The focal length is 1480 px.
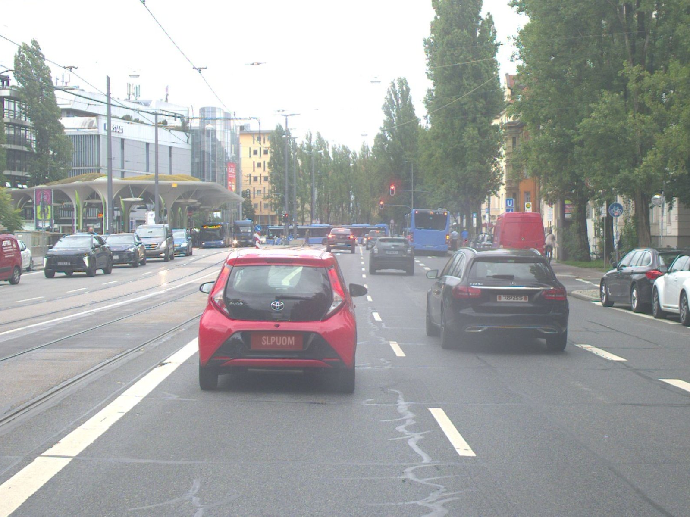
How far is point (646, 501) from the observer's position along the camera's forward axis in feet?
29.5

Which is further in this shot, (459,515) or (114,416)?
(114,416)

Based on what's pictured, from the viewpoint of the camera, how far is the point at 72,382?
15760 mm

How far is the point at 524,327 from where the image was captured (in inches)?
781

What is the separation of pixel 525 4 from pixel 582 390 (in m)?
56.0

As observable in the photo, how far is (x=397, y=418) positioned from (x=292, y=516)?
17.1 ft

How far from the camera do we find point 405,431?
40.4 feet

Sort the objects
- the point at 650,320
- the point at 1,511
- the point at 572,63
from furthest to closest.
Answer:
the point at 572,63 → the point at 650,320 → the point at 1,511

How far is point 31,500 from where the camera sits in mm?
8646

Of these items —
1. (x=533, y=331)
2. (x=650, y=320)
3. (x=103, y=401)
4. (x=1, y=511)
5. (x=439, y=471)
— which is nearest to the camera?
(x=1, y=511)

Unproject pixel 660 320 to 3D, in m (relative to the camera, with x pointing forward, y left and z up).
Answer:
(30.34, -6.48, -1.26)

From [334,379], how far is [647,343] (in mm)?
9904

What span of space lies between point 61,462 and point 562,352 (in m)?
12.1

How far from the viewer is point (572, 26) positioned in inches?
2524

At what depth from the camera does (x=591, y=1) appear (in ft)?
198

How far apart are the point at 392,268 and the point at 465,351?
1518 inches

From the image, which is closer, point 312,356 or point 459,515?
point 459,515

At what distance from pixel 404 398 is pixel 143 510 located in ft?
22.3

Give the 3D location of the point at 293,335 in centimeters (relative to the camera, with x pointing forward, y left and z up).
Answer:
(1438, 50, -75)

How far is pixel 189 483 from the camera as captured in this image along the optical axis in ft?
30.6

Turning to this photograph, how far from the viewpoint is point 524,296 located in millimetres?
19844

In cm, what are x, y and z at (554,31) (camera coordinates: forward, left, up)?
(6404, -908, 979)

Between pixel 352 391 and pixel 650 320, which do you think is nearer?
pixel 352 391
